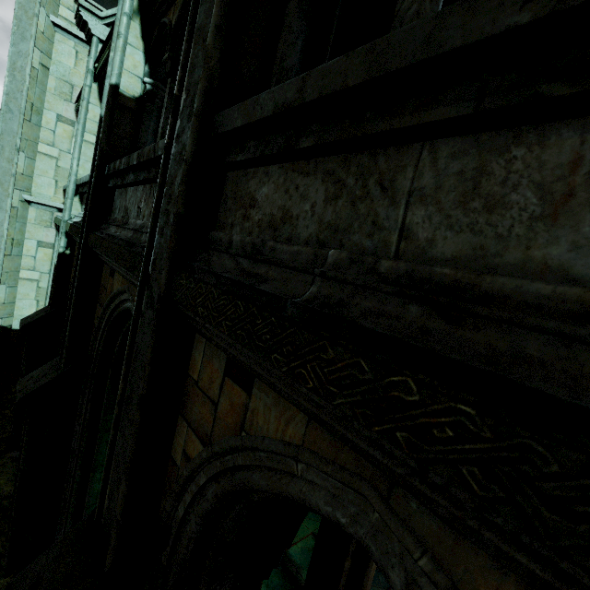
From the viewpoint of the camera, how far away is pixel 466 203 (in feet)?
2.76

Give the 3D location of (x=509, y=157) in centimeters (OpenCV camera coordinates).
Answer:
(57, -36, 78)

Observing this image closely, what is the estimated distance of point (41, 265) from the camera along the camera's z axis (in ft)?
29.2

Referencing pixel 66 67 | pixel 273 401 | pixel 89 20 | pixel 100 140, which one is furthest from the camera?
pixel 66 67

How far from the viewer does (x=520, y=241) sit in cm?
74

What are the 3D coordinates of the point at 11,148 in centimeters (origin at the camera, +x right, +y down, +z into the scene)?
(-741, -382, 771)

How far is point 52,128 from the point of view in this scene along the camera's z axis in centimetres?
838

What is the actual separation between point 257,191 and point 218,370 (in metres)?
1.04

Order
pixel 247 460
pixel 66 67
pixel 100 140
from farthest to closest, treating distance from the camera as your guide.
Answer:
pixel 66 67 > pixel 100 140 > pixel 247 460

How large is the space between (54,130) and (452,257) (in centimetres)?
1149

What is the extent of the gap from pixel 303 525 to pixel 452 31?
26.3ft

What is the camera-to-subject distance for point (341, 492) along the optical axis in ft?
3.62

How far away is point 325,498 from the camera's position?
119 centimetres

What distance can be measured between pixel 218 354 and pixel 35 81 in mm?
10663

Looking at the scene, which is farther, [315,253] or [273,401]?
[273,401]

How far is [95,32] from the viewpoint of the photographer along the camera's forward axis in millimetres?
5949

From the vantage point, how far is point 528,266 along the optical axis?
72cm

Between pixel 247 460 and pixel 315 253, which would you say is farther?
pixel 247 460

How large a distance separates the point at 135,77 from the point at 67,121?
6.66 metres

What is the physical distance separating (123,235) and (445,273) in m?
3.25

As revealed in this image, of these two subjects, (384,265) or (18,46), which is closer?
(384,265)

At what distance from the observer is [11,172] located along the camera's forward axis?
25.4 feet

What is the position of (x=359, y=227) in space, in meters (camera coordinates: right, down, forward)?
(0.24, -0.25, 1.10)
